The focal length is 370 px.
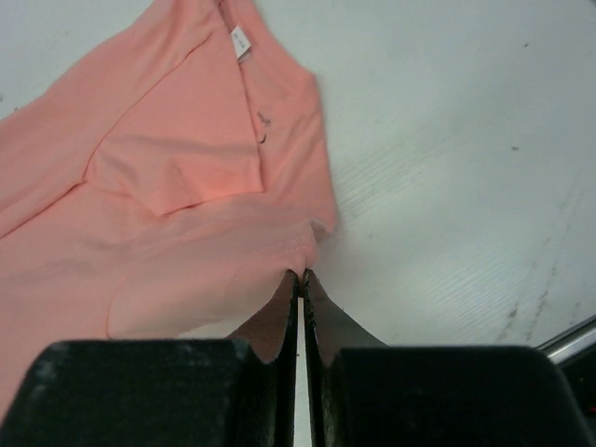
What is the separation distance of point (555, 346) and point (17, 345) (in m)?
0.518

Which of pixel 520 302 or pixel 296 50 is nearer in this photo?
pixel 520 302

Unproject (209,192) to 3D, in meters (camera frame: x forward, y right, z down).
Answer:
(0.349, -0.091, -0.035)

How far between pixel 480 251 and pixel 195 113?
0.974ft

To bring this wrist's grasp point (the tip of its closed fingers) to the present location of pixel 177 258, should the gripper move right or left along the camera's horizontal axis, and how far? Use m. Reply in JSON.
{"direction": "left", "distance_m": 0.118}

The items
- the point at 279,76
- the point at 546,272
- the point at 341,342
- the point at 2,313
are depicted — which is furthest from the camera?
the point at 2,313

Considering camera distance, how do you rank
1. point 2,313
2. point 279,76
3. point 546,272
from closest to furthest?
point 546,272 → point 279,76 → point 2,313

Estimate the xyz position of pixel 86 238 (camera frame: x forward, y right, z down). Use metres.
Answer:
(0.382, -0.231, 0.010)

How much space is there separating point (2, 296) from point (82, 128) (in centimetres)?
20.2

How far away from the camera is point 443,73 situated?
32.6 cm

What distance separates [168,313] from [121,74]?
258 millimetres

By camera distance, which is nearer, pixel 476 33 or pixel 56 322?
pixel 476 33

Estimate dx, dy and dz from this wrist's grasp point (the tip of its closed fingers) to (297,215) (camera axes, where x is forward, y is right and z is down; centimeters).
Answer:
(18.7, -0.6, -3.0)

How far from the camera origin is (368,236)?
0.328 metres

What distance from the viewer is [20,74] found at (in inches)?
16.52

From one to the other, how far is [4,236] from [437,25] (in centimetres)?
50.1

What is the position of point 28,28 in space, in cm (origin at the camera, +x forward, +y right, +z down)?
(42.2, -32.2, -23.4)

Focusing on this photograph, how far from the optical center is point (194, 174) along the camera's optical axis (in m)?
0.350

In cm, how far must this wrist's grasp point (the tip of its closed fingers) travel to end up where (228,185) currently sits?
21.7

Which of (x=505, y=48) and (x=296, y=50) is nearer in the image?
(x=505, y=48)

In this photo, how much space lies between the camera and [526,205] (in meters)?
0.304

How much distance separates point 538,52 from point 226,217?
31.2 centimetres

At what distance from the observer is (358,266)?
327 mm

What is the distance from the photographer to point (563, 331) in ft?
0.956

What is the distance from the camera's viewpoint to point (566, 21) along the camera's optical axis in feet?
1.017

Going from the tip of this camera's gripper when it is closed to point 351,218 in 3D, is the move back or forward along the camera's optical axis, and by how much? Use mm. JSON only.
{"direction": "forward", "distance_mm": 183}

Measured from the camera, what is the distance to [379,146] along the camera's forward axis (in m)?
0.332
